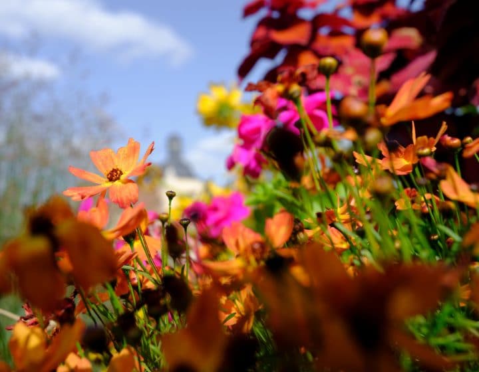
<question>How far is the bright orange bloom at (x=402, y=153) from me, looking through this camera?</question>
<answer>33.8 centimetres</answer>
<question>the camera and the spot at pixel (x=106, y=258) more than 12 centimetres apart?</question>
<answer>yes</answer>
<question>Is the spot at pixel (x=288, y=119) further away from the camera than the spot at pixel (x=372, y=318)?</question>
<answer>yes</answer>
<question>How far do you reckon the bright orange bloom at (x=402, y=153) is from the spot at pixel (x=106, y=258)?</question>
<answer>15.9 centimetres</answer>
